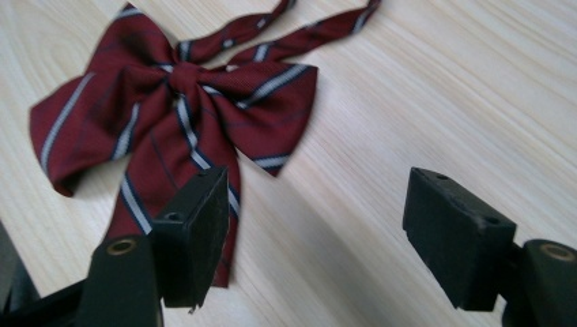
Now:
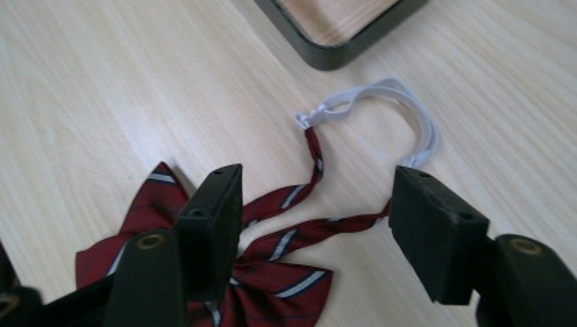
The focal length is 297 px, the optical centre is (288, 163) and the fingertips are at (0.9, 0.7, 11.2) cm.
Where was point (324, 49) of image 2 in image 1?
out of view
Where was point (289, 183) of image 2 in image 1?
[257, 10]
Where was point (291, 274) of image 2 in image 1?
[272, 68]
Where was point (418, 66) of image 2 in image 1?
out of view
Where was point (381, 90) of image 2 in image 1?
out of view
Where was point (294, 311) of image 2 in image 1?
[279, 115]
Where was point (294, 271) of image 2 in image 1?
[275, 65]
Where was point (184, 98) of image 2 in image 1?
out of view
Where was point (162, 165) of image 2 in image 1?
[130, 6]
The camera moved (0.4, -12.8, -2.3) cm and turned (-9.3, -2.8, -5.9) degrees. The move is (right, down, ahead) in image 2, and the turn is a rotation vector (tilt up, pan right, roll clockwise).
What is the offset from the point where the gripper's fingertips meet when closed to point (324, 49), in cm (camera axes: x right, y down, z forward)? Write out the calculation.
In image 1: out of view, so can't triangulate
Depth ~ 15.5 cm
Right of the camera = (x - centre x) * depth / focal length = (324 - 288) * 15.5 / 297 = 1.9 cm
Down from the camera = (y - centre y) * depth / focal length = (49 - 163) * 15.5 / 297 = -5.9 cm
From the fingertips = (right, down, depth) - fingertips = (1.9, -5.9, 15.5) - (0.9, 0.7, 11.2) = (1.0, -6.6, 4.3) cm
Would closing now pinch that exact spot? no
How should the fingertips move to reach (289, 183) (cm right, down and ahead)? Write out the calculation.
In image 1: (257, 10)
Lens distortion: small
Corrected for the turn = (257, 10) rotated by (9.3, 2.8, 5.9) degrees = (289, -59)
Shift in y = -59 - 183 = -242 px
Pixels from centre = -59 - 163 = -222 px
Depth = (focal length * move down - pixels from centre * move ahead) / shift = (297 * (-12.8) - (-222) * (-2.3)) / (-242) = (-3801.6 - 510.6) / (-242) = -4312.2 / (-242) = 17.8 cm
Right of the camera = (x - centre x) * depth / focal length = (289 - 288) * 17.8 / 297 = 0.1 cm
Down from the camera = (y - centre y) * depth / focal length = (183 - 163) * 17.8 / 297 = 1.2 cm
From the fingertips = (right, down, depth) - fingertips = (0.1, 1.2, 17.8) - (0.9, 0.7, 11.2) = (-0.8, 0.5, 6.6) cm
Would closing now pinch that exact spot? no
